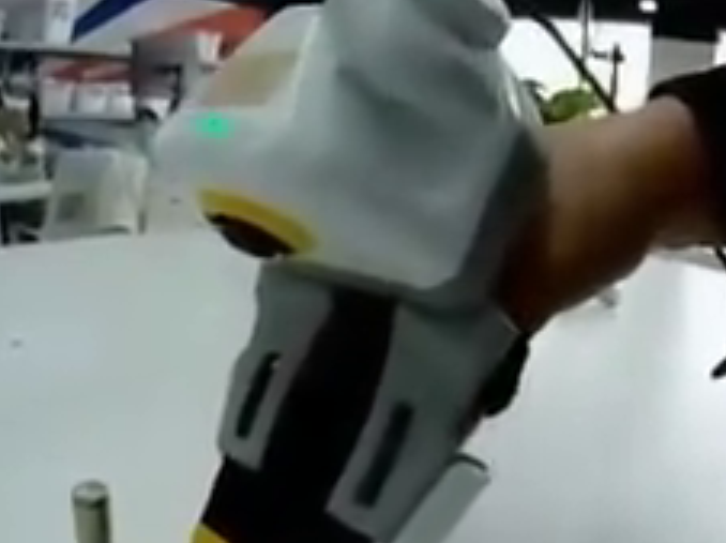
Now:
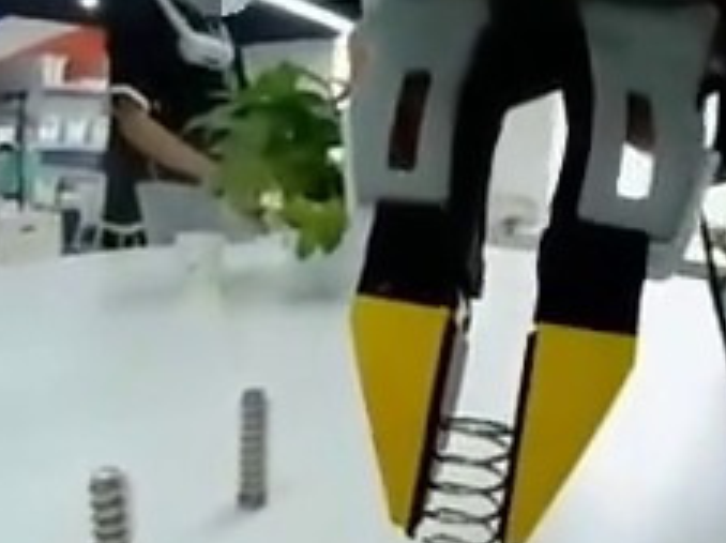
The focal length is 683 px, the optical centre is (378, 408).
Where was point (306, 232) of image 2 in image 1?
hidden
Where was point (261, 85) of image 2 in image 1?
hidden
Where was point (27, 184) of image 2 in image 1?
hidden
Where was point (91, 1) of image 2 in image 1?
out of view
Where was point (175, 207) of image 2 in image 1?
hidden
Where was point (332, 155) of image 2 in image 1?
hidden
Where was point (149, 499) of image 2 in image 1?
hidden
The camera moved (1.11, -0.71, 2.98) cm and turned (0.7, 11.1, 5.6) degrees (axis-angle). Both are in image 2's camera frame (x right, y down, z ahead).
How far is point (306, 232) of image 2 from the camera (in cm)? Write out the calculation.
In image 1: hidden, so can't triangulate
Estimated depth ≈ 86.1 cm
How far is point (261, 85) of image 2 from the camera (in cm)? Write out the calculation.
In image 1: hidden, so can't triangulate
Estimated depth ≈ 83.9 cm
